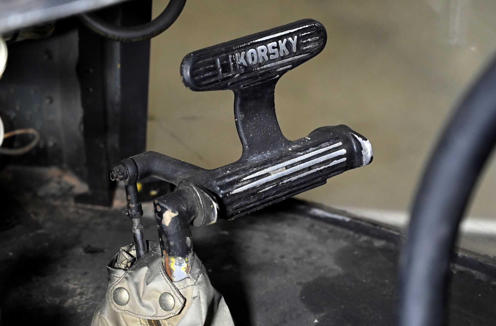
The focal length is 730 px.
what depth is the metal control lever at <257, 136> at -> 64.8cm.
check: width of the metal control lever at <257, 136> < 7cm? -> Nope.
